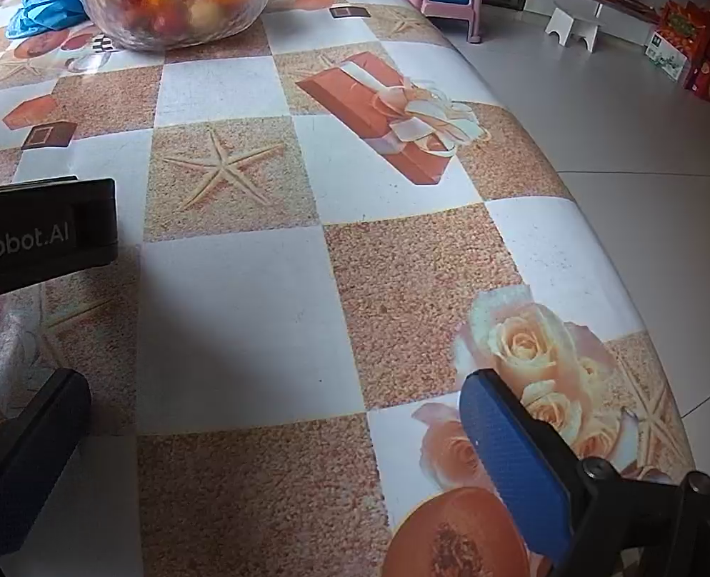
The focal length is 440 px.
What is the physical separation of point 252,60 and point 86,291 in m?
0.161

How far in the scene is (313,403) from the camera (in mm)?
117

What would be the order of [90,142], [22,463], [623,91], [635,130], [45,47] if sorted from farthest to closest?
[623,91] → [635,130] → [45,47] → [90,142] → [22,463]

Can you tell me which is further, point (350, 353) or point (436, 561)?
point (350, 353)

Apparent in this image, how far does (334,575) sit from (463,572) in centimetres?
3.3

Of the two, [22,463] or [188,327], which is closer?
[22,463]

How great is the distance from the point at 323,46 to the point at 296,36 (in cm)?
2.2

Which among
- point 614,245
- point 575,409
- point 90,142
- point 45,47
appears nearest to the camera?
point 575,409

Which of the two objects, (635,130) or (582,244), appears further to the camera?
(635,130)

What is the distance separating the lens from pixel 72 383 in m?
0.092

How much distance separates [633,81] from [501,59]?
3.073ft

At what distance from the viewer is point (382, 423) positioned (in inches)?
4.58

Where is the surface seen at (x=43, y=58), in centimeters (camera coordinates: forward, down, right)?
(19.8, -14.6, -19.3)

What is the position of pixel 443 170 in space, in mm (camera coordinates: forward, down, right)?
(174, -47, 38)

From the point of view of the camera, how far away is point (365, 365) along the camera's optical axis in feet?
0.411

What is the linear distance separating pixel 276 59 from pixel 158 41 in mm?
68

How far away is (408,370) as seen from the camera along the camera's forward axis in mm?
126

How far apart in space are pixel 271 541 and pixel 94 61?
0.855 ft

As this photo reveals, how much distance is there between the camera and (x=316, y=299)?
135 mm

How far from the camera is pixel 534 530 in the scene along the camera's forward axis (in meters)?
0.074

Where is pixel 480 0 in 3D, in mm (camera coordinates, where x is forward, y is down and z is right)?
(1435, -1116, 558)

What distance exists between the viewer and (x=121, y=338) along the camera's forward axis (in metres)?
0.116

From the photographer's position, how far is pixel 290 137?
176mm
